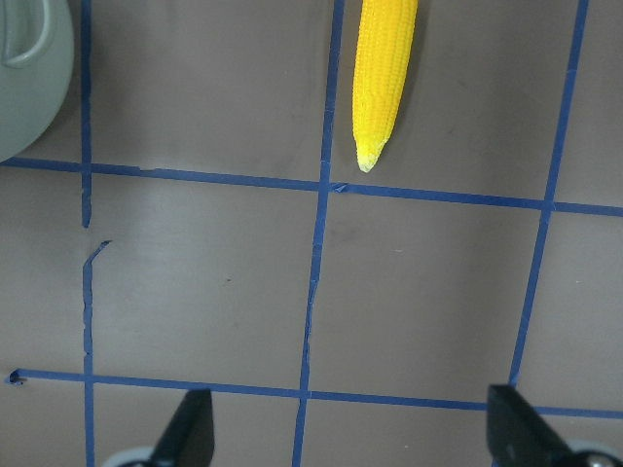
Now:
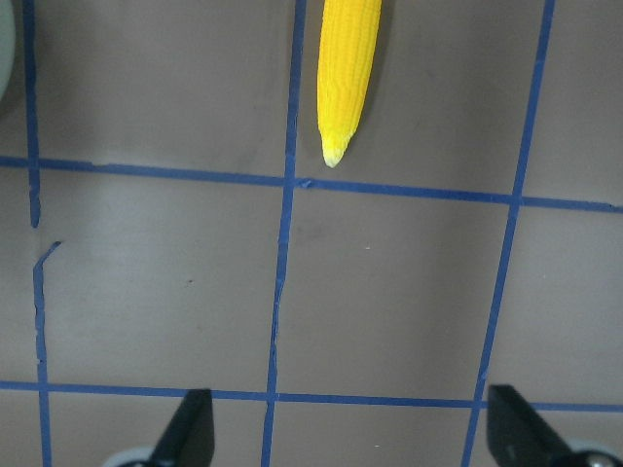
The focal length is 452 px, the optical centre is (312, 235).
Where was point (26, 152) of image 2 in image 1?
[80, 157]
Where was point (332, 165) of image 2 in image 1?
[366, 171]
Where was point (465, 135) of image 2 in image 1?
[497, 142]
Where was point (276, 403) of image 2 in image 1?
[309, 400]
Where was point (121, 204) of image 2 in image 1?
[165, 207]
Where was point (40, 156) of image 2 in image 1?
[92, 161]
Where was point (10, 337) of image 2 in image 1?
[60, 330]
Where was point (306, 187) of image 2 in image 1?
[340, 191]
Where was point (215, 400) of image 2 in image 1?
[250, 396]
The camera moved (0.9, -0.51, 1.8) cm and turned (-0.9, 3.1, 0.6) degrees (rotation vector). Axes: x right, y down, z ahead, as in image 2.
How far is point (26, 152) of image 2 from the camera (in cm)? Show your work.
In image 1: (80, 157)
Lens distortion: small
Without the rotation = (80, 157) rotated by (0.9, -3.1, -0.6) degrees = (47, 150)
Shift in x = 47 − 26 = 21 px
Pixels from centre = 47 − 312 = -265 px
Depth = (focal length × move right − pixels from centre × move ahead) / shift = (452 × 0.9 − (-265) × 1.8) / 21 = (406.8 − (-477)) / 21 = 883.8 / 21 = 42.1 cm
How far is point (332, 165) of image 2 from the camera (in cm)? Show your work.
In image 1: (366, 171)
Lens distortion: small
Without the rotation = (366, 171) rotated by (0.9, -3.1, -0.6) degrees = (341, 164)
Shift in x = 341 − 332 = 9 px, too small to triangulate
Depth ≈ 42.5 cm
